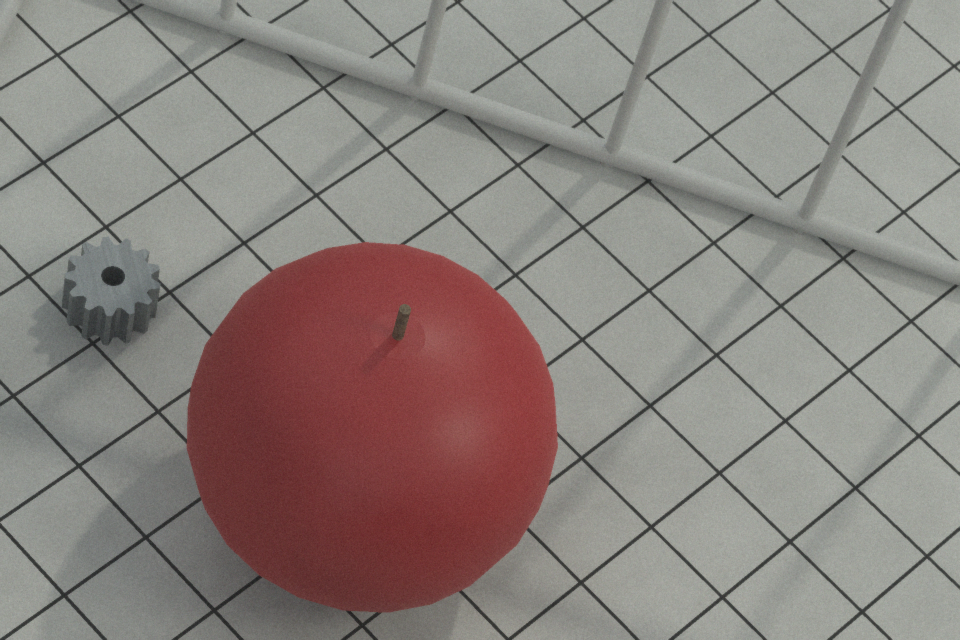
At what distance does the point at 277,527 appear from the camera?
2.063 ft

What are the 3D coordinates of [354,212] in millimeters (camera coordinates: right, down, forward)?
(-31, -26, 735)

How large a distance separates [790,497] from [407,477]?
0.420ft

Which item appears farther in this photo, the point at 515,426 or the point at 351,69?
the point at 351,69

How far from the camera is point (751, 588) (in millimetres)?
697

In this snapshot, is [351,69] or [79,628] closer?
[79,628]

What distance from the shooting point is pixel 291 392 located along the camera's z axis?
2.044 feet

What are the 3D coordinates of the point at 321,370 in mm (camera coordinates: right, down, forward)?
(-33, 11, 623)

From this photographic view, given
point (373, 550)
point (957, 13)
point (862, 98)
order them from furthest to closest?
point (957, 13)
point (862, 98)
point (373, 550)

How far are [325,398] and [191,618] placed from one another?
0.076 meters

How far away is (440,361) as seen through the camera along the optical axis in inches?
24.68

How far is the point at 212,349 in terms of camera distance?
64.4 cm

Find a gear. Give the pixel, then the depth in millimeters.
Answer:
(111, 290), 696 millimeters

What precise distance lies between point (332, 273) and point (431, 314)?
0.078 ft

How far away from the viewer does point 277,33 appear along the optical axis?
0.753 metres

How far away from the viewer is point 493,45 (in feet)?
2.532

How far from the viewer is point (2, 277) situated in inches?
27.86
